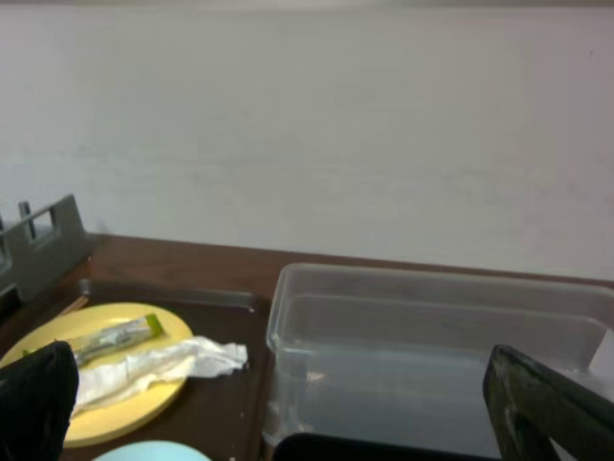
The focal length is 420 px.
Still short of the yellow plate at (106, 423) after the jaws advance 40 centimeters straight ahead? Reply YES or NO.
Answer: NO.
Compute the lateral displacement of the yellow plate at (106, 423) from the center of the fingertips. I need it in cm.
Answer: Left 14.6 centimeters.
